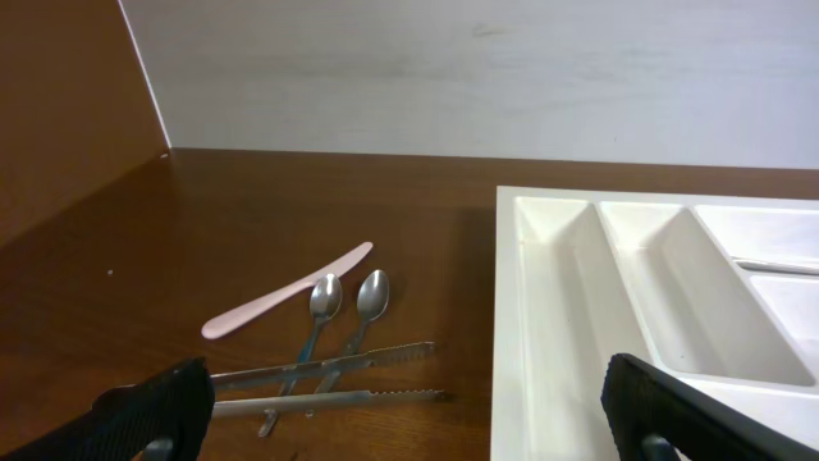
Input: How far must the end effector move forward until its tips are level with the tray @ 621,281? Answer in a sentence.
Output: The along-axis distance from the fingertips to the tray @ 621,281 works out to 18.7 cm.
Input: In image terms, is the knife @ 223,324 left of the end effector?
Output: Yes.
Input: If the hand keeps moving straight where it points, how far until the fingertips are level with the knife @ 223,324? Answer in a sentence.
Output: The approach-axis offset between the TCP and the knife @ 223,324 is 20.5 cm.
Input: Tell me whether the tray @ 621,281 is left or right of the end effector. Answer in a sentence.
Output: From the hand's current position, the tray @ 621,281 is to the right.
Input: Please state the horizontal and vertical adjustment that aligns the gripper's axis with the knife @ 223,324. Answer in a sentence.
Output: Move the gripper 15.7 cm to the left and 14.9 cm down.
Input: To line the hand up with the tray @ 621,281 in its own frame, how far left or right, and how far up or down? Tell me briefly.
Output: It's 15.5 cm to the right and 9.4 cm down.
